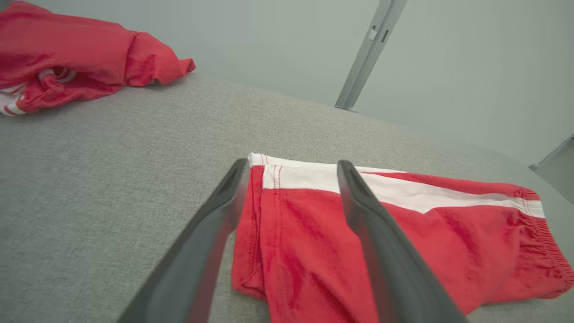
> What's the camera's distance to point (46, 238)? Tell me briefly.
Estimated at 14.0 cm.
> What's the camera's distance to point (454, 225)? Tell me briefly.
Estimated at 21.3 cm.
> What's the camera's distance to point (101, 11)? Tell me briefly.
Estimated at 56.9 cm.
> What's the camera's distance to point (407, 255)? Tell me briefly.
Estimated at 6.2 cm.
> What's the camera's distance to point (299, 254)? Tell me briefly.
Estimated at 15.7 cm.
